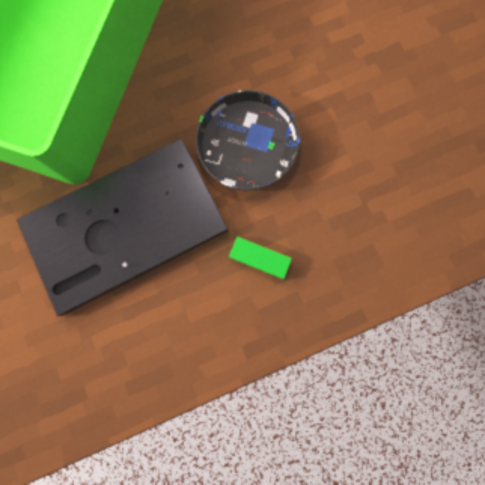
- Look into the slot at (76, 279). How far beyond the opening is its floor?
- ~11 mm
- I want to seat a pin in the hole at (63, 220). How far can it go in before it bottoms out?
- ~5 mm
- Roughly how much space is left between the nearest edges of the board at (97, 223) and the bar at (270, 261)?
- ~13 mm
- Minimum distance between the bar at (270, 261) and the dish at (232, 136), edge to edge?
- ~53 mm
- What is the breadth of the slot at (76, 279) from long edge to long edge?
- ~13 mm
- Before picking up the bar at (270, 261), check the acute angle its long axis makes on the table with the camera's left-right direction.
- ~22°
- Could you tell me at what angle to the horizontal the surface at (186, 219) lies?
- ~0°
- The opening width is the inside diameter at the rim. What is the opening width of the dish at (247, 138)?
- ~115 mm
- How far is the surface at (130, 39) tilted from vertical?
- ~0°
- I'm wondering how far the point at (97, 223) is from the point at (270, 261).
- ~200 mm
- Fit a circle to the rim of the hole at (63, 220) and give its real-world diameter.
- ~16 mm
